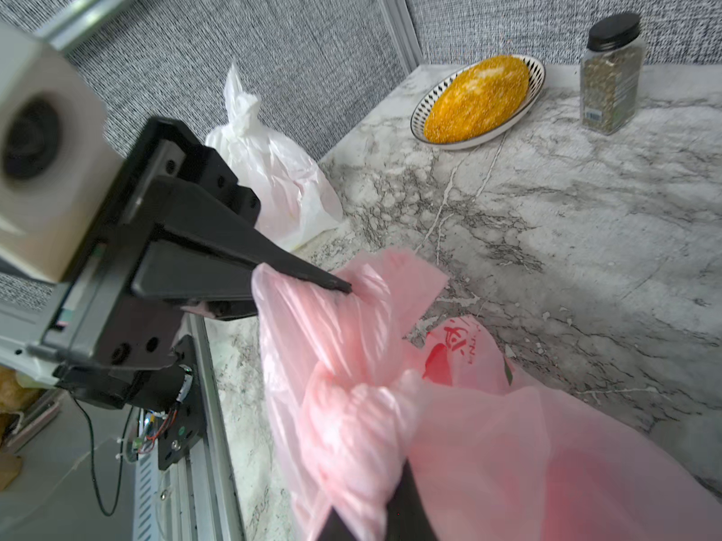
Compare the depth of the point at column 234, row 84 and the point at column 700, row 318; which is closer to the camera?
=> The point at column 700, row 318 is closest.
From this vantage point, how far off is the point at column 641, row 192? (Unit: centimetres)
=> 28.9 cm.
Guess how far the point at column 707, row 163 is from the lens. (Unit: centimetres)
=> Its depth is about 27.1 cm.
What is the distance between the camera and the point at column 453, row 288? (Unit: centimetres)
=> Roughly 34.1 cm.
